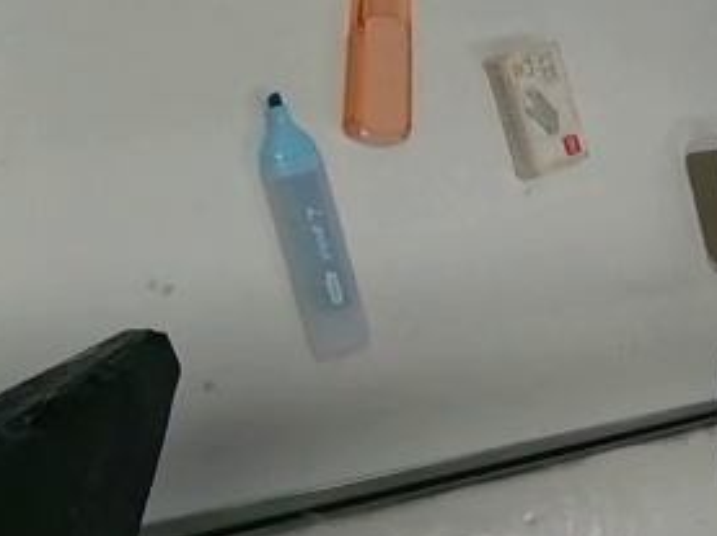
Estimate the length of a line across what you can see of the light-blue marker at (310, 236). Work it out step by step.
Physical span: about 10.4 cm
Opposite edges: (271, 94), (343, 353)
Span in the image = sqrt((343 - 271)^2 + (353 - 94)^2) = 269 px
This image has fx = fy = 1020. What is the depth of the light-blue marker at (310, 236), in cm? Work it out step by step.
Depth = focal length * physical span / span in the image = 1020 * 10.4 / 269 = 39.4 cm
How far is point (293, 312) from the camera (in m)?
0.39
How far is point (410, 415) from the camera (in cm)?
41.9
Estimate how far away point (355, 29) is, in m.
0.40
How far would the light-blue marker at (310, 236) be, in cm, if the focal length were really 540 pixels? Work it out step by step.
Depth = focal length * physical span / span in the image = 540 * 10.4 / 269 = 20.9 cm
